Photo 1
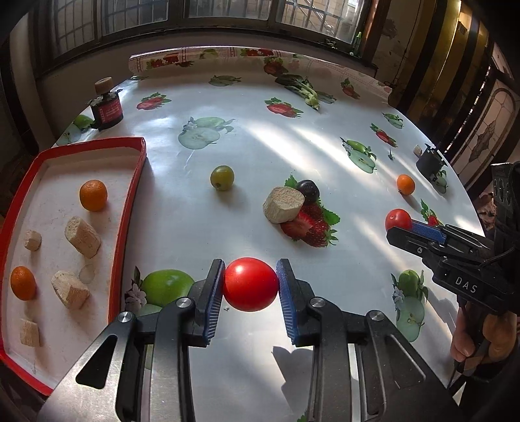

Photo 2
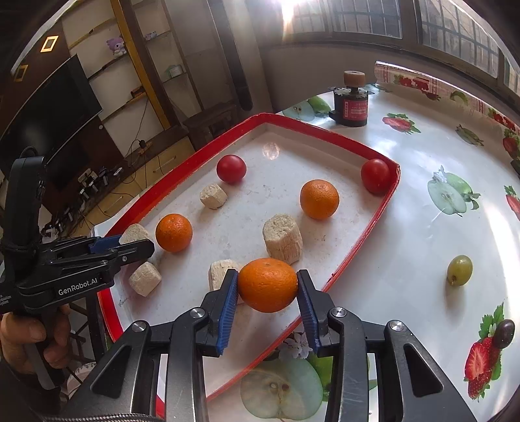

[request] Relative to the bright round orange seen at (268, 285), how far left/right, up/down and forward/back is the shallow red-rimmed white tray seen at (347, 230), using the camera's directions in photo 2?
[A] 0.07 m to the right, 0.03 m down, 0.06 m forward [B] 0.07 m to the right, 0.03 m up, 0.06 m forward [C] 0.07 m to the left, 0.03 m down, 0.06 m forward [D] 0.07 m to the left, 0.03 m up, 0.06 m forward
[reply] B
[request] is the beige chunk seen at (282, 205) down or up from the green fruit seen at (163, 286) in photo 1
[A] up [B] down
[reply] A
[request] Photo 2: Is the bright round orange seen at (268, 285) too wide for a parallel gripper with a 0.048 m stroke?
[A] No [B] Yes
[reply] A
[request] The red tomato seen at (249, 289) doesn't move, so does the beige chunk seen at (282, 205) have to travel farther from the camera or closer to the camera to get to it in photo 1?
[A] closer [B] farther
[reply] A
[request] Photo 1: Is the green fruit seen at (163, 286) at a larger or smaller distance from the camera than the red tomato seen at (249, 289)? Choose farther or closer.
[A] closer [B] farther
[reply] B
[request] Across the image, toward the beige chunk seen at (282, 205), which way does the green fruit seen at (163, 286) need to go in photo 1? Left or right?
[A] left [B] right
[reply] B
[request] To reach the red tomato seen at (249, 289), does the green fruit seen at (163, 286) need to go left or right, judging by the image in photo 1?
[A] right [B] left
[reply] A
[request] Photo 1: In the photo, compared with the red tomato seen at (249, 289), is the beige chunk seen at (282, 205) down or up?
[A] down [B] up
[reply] B
